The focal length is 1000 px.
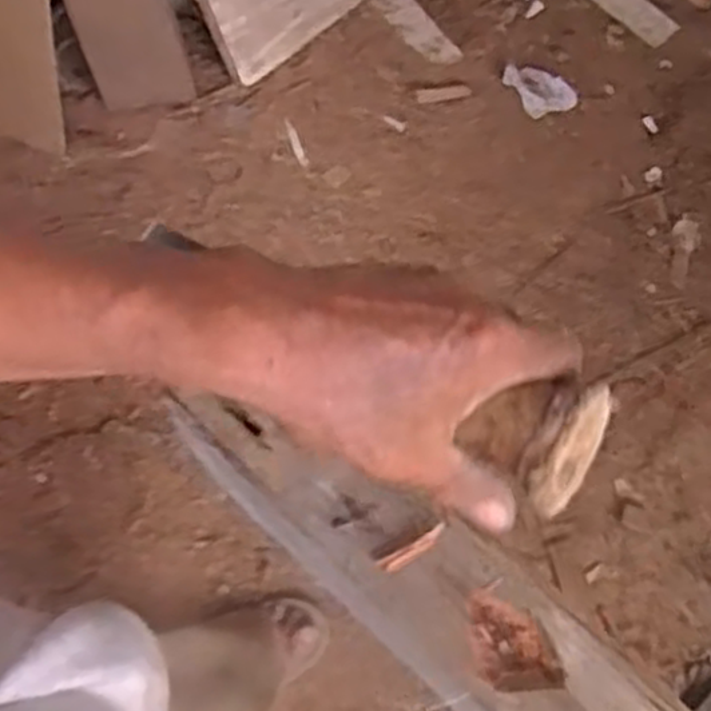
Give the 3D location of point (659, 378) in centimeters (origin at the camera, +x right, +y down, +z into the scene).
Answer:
(39.2, 3.0, 126.0)

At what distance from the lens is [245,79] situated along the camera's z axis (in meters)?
1.425

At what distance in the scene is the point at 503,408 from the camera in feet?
1.252

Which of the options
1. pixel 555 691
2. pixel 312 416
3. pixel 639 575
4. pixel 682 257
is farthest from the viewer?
pixel 682 257

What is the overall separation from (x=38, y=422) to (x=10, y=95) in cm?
46.3

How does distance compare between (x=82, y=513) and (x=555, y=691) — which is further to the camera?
(x=82, y=513)

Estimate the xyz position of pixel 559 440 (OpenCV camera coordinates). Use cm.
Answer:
(7.6, 3.1, 36.8)

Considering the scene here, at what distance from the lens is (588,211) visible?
135.3 centimetres

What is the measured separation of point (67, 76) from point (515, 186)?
659mm

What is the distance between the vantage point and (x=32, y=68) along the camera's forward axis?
54.89 inches

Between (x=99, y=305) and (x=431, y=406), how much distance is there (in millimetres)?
121

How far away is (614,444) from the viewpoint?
1.246 m

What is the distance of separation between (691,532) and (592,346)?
0.865ft

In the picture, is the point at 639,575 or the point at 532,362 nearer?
the point at 532,362

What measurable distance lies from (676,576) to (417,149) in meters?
0.673

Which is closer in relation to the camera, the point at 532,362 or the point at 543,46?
the point at 532,362

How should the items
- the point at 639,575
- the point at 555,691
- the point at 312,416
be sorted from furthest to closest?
1. the point at 639,575
2. the point at 555,691
3. the point at 312,416

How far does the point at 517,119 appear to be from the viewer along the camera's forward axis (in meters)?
1.403

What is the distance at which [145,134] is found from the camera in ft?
4.736

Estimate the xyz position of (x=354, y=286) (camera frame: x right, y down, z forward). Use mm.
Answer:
(0, -26, 370)

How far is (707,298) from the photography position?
127.6 centimetres

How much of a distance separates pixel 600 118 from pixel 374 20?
0.368 m

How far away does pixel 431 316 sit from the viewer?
369 millimetres
